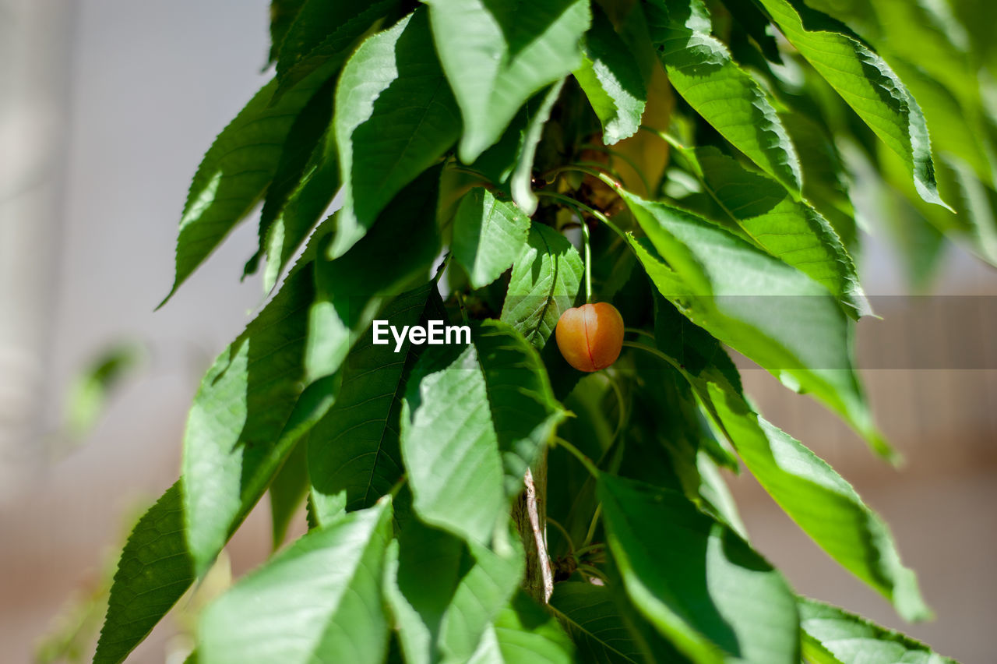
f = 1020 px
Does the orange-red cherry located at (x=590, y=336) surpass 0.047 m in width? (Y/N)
N
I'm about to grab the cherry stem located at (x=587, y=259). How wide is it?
0.002 m
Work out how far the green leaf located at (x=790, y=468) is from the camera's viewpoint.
0.258 m
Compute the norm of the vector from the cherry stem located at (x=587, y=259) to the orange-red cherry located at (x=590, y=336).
0.029 m
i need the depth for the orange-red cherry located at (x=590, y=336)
0.287 m
